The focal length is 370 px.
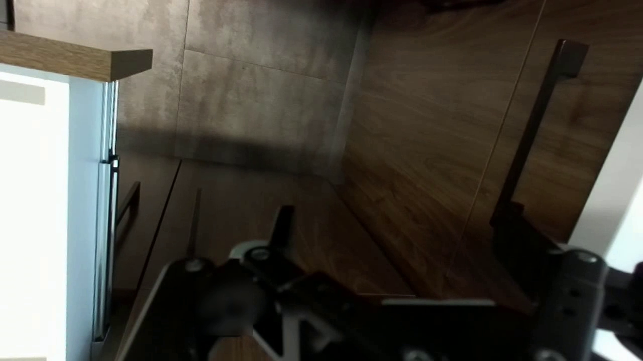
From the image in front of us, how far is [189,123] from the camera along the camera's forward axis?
1041mm

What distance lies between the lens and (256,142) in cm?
111.0

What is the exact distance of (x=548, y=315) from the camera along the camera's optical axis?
0.268 ft

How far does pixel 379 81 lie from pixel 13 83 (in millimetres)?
775

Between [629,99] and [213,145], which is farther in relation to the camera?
[213,145]

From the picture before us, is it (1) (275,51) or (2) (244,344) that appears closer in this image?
(2) (244,344)

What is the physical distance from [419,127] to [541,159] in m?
0.29

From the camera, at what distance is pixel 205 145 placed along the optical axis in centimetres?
107.3

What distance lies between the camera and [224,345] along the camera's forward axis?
0.41 m

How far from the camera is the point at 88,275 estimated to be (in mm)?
335

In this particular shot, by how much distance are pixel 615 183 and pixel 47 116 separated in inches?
18.22

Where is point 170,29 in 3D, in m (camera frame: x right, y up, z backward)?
(-0.399, 0.394, -0.953)

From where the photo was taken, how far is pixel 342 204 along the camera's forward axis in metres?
0.90

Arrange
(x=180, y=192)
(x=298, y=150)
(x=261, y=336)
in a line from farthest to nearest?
(x=298, y=150) → (x=180, y=192) → (x=261, y=336)

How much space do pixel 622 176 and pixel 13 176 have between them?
490 millimetres

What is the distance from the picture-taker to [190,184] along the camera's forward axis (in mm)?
808

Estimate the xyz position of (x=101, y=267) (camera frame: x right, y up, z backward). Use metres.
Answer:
(-0.216, -0.084, -0.358)

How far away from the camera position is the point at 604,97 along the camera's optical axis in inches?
14.68

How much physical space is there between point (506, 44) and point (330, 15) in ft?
2.11

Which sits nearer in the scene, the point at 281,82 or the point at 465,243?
the point at 465,243

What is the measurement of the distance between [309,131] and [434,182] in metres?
0.58

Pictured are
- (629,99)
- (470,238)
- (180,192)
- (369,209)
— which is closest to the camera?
(629,99)

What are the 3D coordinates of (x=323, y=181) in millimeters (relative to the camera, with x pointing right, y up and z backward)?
(-2, 2, -1067)
